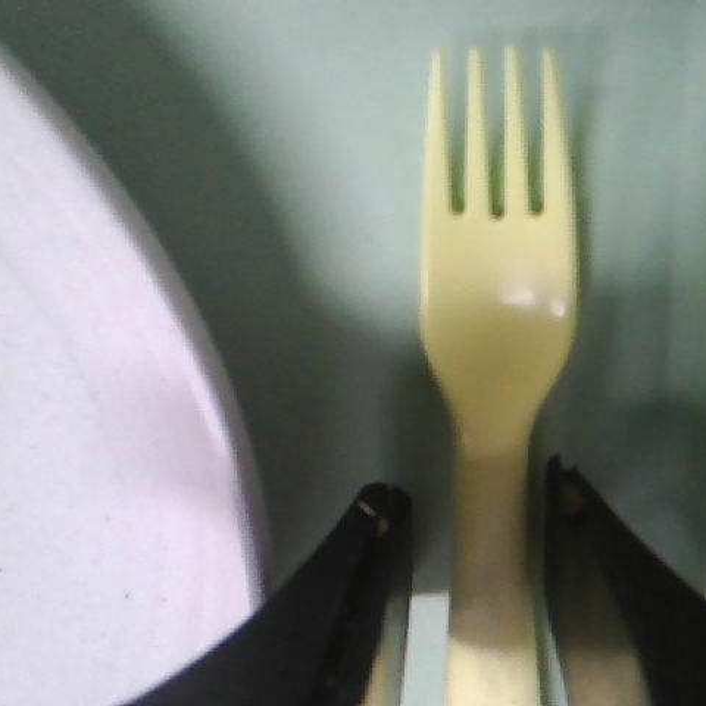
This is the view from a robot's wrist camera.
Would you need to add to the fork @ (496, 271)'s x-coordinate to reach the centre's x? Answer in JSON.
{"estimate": "no"}
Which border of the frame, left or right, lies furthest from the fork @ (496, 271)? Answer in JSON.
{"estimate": "left"}
